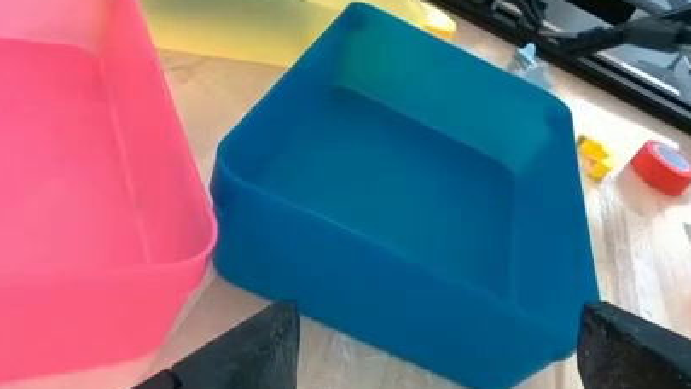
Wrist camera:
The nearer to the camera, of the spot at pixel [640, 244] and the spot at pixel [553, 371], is the spot at pixel [553, 371].
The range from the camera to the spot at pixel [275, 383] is 8.8 cm.
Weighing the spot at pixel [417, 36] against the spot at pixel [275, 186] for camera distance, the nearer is the spot at pixel [275, 186].
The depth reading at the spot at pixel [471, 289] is 22.5 cm.
